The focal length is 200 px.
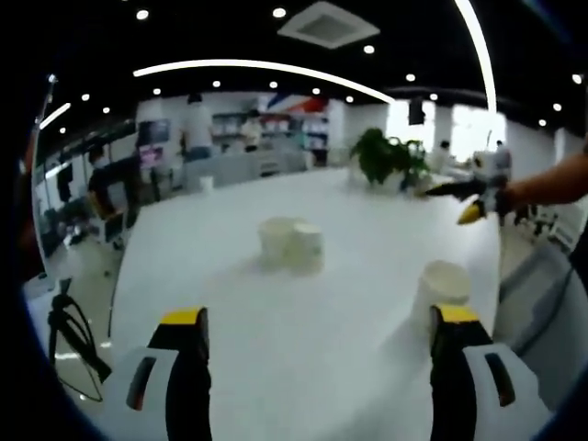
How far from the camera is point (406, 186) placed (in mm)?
860

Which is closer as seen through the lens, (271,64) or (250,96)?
(271,64)

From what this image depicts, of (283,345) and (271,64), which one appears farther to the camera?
(271,64)

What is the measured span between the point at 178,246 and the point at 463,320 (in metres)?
0.556

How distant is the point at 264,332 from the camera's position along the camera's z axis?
0.237 metres

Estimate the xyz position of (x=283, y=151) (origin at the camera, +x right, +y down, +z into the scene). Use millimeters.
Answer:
(-299, -757, 1877)

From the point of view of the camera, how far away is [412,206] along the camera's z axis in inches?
28.35

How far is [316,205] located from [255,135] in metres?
3.663

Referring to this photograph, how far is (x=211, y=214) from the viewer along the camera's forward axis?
617mm

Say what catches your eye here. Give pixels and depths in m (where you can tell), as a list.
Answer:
- forearm (552, 184)
- long white counter (276, 367): 0.188 m

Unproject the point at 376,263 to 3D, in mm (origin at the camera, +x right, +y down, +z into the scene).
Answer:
(131, 78, 386)

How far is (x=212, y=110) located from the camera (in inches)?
148.62

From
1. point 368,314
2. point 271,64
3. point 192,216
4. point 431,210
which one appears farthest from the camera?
point 271,64

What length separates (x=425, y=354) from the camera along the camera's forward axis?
0.188 m

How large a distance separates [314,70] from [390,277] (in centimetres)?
445.2

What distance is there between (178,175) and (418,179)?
110.52 inches

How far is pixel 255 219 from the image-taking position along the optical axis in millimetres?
581

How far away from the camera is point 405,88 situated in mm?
3580
